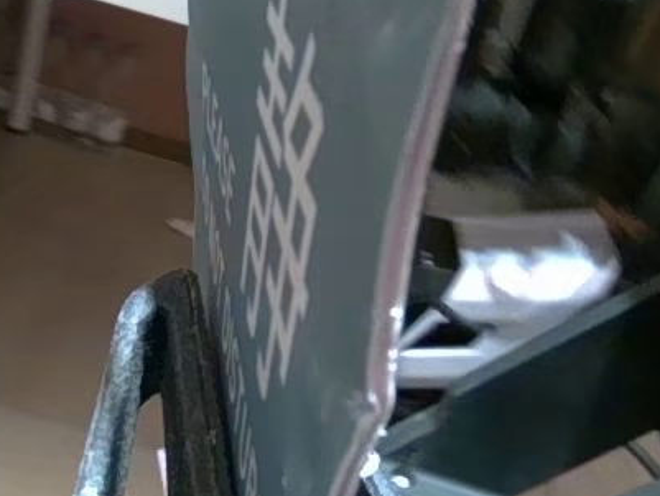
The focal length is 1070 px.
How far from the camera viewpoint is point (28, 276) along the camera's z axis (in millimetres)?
1672

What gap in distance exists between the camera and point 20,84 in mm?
2050

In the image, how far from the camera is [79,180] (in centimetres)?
198.5

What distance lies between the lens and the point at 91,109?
2118 millimetres

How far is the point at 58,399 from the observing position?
1464 millimetres
